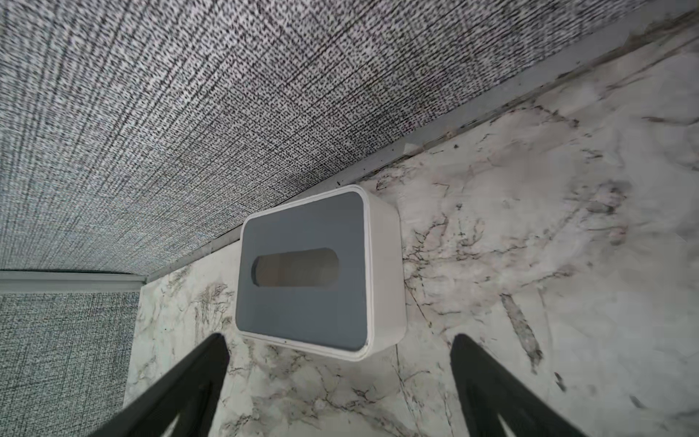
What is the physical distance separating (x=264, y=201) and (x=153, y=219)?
188 mm

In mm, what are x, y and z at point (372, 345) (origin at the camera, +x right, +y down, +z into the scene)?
(21, 83, 164)

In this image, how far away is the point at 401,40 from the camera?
0.184m

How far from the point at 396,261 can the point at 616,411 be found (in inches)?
5.62

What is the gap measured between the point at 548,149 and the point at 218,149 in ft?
0.973

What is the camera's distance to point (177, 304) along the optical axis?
1.641 feet

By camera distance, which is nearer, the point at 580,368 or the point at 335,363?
the point at 580,368

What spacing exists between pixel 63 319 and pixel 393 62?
2.806ft

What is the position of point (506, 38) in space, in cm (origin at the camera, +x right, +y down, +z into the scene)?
(12.5, -12.2, 18.4)

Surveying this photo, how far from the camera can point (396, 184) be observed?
24.8 centimetres

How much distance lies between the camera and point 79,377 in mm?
563

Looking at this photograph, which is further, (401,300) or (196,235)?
(196,235)

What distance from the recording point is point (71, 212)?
346 millimetres

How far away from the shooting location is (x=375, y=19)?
0.559ft

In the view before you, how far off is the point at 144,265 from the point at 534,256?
28.79 inches

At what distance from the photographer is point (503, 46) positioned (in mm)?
189

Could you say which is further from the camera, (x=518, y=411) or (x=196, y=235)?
(x=196, y=235)

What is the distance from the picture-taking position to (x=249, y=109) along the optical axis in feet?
0.735

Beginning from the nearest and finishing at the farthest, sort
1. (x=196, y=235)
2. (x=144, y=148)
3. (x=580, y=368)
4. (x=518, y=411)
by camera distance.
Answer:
1. (x=518, y=411)
2. (x=580, y=368)
3. (x=144, y=148)
4. (x=196, y=235)

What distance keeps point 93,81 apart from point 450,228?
1.001ft

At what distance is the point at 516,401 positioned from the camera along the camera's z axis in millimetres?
64

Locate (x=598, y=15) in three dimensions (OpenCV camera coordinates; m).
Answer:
(0.180, -0.127, 0.170)

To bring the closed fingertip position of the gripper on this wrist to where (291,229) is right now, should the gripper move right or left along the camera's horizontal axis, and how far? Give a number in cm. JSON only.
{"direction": "left", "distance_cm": 4.6}

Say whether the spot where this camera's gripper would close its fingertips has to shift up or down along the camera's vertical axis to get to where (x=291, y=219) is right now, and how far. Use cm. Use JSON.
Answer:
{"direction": "up", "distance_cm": 4.4}

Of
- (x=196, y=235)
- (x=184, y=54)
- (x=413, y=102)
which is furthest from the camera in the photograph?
(x=196, y=235)

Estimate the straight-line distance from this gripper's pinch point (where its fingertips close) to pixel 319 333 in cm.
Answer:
10.4

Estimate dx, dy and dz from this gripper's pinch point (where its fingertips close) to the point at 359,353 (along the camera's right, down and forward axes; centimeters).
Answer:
(1.2, 3.9, 7.1)
